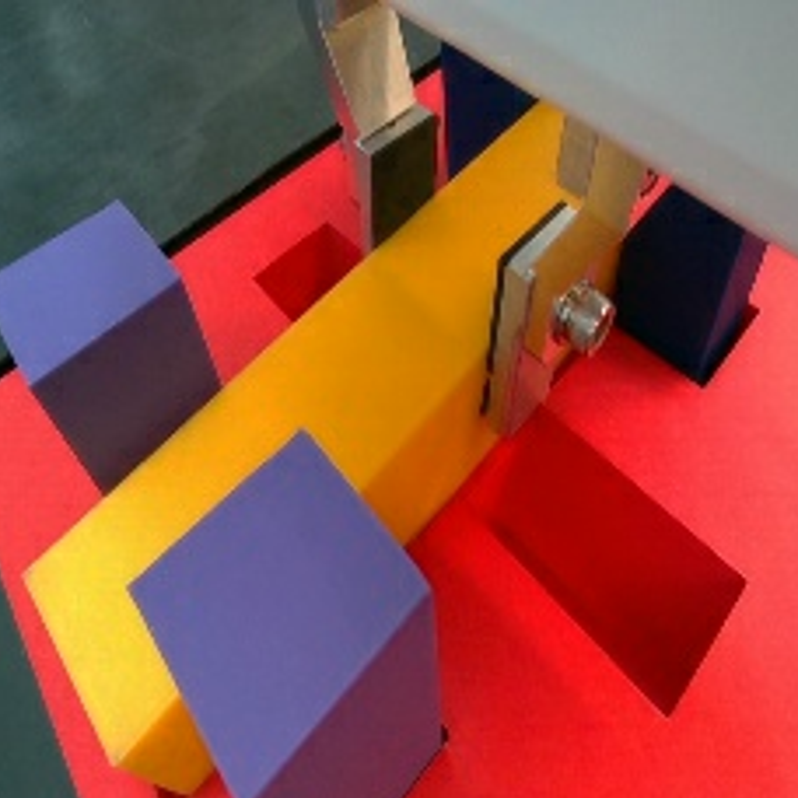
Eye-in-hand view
Question: In a pixel editor, which arrow, right or left, would you hold to drag a marker placed on the blue block @ (x=687, y=274) over to the purple block @ (x=295, y=631)?
Answer: left

Question: After rotating this photo by 360 degrees, is the blue block @ (x=687, y=274) to the right or left of the purple block @ (x=295, y=631)?
Answer: right

